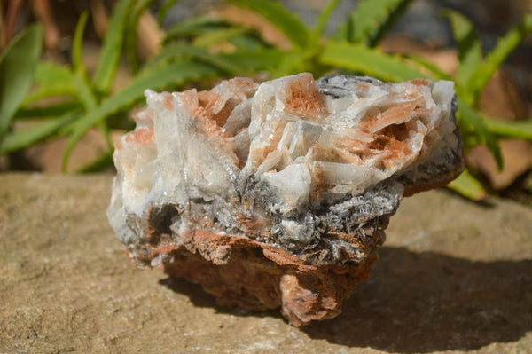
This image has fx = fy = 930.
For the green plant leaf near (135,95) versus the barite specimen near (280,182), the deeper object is the green plant leaf.
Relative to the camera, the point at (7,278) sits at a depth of 34.3 cm.
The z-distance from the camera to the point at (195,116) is 29.8 cm.
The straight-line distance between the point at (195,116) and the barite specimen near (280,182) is 3.7 cm.
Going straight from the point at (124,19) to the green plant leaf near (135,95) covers 7.5 cm.
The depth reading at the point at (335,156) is 29.3 cm.
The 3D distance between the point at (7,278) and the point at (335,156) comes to 13.5 cm.
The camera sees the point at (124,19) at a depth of 52.8 cm.
